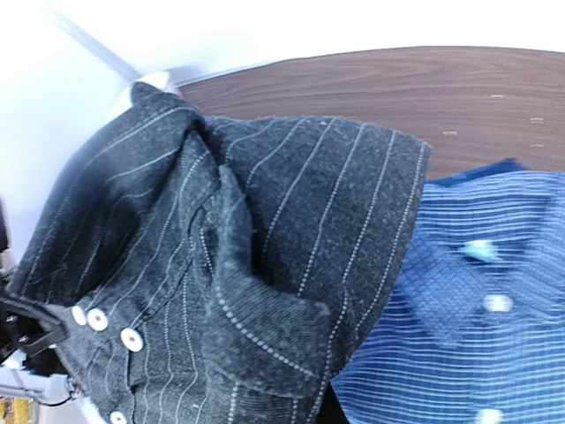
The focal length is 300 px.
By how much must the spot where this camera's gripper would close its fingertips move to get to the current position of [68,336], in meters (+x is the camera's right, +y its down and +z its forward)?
(-0.155, 0.034, 0.067)

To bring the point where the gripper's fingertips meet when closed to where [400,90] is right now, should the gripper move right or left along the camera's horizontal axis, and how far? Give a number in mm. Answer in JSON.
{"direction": "right", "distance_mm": 149}

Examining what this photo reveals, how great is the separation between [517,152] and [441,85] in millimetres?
134

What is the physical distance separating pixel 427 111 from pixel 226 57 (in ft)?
1.507

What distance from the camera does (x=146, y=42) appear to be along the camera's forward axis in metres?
0.611

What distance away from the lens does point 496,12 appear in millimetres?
276

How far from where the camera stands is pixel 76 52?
0.613m

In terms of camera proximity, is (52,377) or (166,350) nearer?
(166,350)

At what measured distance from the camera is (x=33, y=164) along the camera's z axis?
581 millimetres

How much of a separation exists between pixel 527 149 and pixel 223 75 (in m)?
0.575

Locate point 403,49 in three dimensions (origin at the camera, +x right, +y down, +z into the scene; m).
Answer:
(0.174, -0.242, 0.382)

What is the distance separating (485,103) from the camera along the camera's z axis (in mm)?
291

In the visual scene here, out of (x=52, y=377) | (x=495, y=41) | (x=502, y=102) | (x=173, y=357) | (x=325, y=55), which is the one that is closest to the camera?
(x=173, y=357)

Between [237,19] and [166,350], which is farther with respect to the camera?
[237,19]

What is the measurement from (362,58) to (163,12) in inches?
16.67

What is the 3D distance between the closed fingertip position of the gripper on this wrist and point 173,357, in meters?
0.050

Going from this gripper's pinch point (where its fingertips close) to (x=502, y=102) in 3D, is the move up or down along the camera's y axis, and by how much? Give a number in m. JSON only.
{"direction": "up", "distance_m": 0.185}

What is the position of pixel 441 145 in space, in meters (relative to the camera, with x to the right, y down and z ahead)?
(0.176, -0.074, 0.304)

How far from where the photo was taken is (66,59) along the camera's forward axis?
1.955 feet

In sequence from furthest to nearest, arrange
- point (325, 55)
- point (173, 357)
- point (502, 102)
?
1. point (325, 55)
2. point (502, 102)
3. point (173, 357)

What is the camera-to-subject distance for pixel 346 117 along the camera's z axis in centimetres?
38.6

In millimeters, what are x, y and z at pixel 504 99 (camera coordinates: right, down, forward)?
(263, -134, 279)

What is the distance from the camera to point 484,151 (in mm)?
275

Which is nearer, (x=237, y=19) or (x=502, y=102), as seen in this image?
(x=502, y=102)

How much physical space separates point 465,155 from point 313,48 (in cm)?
33.7

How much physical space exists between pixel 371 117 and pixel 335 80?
0.336 ft

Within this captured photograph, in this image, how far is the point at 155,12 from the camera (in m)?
0.500
